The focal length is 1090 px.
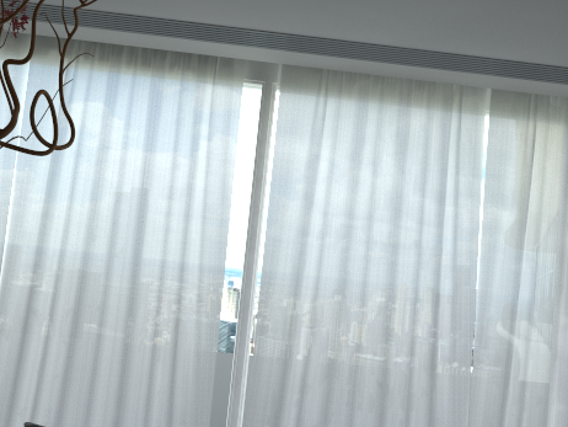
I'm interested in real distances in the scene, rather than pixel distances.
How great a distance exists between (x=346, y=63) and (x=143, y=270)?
1462mm

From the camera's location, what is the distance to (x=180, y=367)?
544 cm

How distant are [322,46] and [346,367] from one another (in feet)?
5.28

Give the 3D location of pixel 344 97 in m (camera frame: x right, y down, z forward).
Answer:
(0.32, -0.61, 5.70)

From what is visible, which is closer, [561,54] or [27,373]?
[561,54]

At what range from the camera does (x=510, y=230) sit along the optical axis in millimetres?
5634

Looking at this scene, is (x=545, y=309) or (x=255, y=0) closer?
(x=255, y=0)

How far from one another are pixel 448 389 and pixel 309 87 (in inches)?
67.2

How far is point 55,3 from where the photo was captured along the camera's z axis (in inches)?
198

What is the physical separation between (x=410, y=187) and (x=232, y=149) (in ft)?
3.10

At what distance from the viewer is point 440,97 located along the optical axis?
18.7 feet

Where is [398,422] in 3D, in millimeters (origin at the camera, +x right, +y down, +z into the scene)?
(579, 1051, 5456)

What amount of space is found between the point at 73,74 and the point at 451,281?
2.22m

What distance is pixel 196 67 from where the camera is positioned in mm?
5689

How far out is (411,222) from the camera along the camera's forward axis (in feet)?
18.5

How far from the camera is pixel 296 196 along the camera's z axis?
561 cm

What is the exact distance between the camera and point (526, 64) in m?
5.18

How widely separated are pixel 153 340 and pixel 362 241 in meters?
1.17

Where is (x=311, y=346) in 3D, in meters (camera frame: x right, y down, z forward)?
(0.14, 0.67, 5.46)

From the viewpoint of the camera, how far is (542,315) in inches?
220
